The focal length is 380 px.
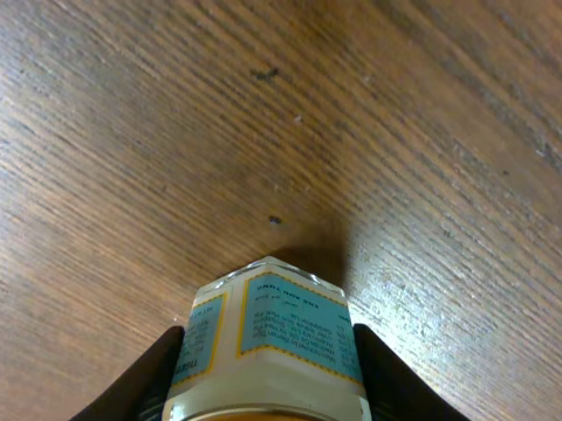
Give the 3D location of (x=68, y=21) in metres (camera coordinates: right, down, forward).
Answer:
(-0.042, -0.037, 0.073)

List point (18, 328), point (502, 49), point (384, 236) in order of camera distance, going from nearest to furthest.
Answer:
point (502, 49) < point (384, 236) < point (18, 328)

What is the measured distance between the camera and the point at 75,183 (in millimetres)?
90

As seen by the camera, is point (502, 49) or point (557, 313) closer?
point (502, 49)

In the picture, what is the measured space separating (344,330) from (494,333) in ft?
0.165

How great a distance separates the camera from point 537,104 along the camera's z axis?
7.7cm

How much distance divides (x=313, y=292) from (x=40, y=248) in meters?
0.073

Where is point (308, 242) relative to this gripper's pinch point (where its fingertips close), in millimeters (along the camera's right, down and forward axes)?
(10, -26, 0)

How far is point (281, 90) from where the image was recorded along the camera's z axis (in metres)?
0.077

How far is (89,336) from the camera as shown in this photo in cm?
11.5

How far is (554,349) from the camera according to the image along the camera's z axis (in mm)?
109

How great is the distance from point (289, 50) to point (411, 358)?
9.3 centimetres

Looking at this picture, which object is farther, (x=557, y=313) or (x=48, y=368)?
(x=48, y=368)

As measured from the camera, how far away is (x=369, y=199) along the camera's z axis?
3.50 inches

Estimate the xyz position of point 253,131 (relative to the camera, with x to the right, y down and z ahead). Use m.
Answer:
(-0.006, -0.017, 0.082)

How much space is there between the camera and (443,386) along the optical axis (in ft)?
0.390

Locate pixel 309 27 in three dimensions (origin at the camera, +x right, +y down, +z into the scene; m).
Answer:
(0.005, -0.035, 0.072)

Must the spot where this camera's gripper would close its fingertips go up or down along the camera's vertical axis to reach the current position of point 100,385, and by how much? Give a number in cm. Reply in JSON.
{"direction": "down", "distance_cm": 2.6}

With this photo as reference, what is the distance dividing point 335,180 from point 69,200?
65mm

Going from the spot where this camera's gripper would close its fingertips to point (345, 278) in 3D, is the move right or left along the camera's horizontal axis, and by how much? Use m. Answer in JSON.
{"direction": "right", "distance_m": 0.020}

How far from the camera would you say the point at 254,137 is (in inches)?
3.24

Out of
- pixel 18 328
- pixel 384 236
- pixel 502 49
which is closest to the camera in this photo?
pixel 502 49

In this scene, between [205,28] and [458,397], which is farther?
[458,397]

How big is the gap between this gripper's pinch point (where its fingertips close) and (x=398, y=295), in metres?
0.037

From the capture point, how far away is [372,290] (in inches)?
3.99

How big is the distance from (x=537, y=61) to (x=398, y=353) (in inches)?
3.25

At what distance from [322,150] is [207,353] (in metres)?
0.049
